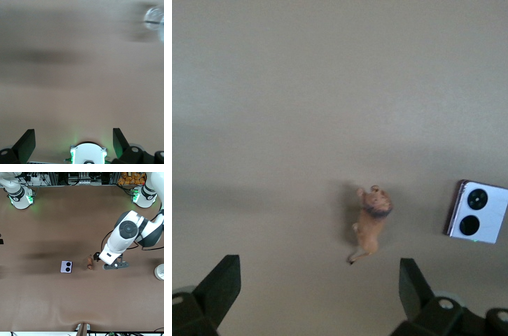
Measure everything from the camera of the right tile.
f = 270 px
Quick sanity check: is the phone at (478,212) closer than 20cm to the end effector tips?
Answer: no
